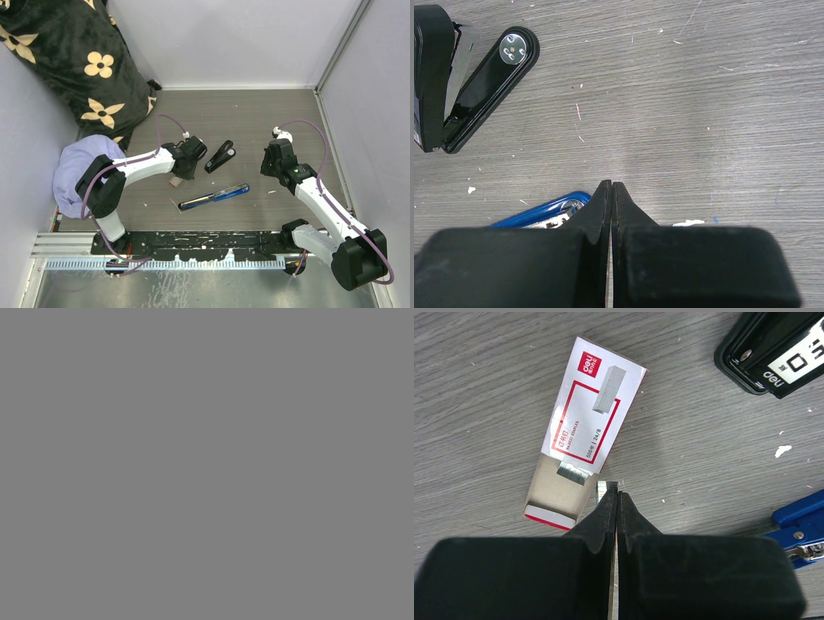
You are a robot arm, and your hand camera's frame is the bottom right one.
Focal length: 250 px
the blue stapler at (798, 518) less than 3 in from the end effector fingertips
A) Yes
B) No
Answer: B
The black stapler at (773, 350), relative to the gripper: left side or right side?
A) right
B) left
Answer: A
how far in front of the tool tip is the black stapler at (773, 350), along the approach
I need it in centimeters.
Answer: 1.6 cm.
